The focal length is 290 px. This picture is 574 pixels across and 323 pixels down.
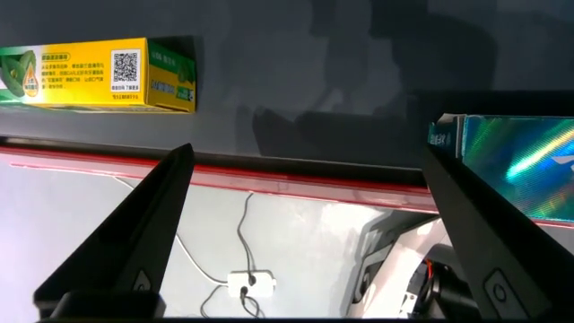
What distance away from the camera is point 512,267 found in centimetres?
7.3

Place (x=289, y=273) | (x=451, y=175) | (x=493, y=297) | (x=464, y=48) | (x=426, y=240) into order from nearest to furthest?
(x=493, y=297) → (x=451, y=175) → (x=464, y=48) → (x=426, y=240) → (x=289, y=273)

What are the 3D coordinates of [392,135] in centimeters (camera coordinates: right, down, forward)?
(5.8, -1.8, 16.3)

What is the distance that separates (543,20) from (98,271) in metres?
0.208

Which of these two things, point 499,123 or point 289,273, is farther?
point 289,273

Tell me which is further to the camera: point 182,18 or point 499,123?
point 182,18

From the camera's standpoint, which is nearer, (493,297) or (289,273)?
(493,297)

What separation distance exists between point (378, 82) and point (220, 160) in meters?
0.111

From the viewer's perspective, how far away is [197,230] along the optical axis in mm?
1282

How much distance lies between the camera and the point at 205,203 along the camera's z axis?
1.229 meters

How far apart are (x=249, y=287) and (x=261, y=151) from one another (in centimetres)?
122.5

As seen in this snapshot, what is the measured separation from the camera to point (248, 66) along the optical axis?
0.178 m

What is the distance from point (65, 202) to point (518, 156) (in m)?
1.672

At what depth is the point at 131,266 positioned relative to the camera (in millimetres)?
78

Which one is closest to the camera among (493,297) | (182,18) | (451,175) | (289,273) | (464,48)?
(493,297)

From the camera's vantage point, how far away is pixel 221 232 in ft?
4.139

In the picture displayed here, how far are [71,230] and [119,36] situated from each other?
1.553 metres

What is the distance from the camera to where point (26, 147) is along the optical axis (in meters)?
0.240

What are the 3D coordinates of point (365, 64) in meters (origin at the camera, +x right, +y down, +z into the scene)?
(0.043, -0.057, 0.162)

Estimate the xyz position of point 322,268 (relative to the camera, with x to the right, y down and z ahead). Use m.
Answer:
(0.142, 0.415, 1.206)

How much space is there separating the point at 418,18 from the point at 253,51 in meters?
0.093

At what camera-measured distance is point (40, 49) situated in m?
0.163

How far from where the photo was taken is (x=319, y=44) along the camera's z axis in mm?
167
